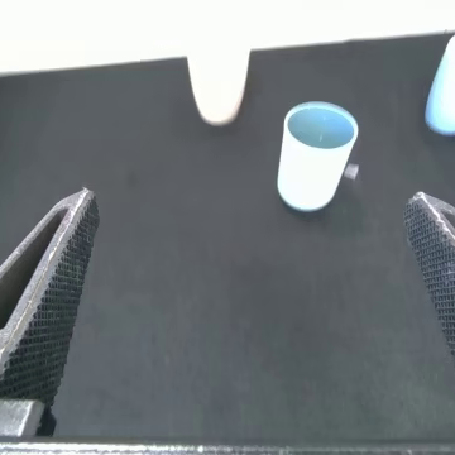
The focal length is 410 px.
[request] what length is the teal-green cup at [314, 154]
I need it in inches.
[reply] Best guess, 4.5 inches.
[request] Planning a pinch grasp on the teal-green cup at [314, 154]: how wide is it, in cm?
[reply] Close to 6.5 centimetres.
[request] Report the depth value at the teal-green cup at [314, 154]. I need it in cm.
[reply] Maybe 38.5 centimetres.
